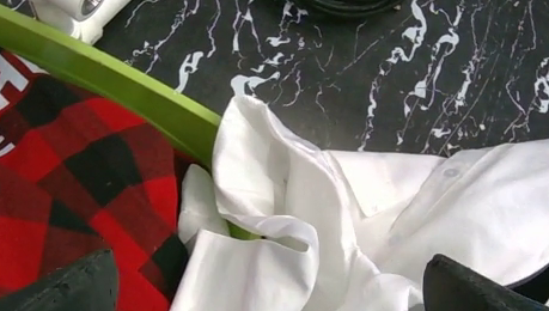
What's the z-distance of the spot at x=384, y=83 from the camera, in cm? 52.9
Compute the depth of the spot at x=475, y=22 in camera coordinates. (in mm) 584
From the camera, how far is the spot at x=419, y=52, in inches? 21.7
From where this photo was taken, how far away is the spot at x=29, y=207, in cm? 28.5
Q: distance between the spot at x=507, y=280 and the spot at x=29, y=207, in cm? 34.9
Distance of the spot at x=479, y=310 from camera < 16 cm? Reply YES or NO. YES.
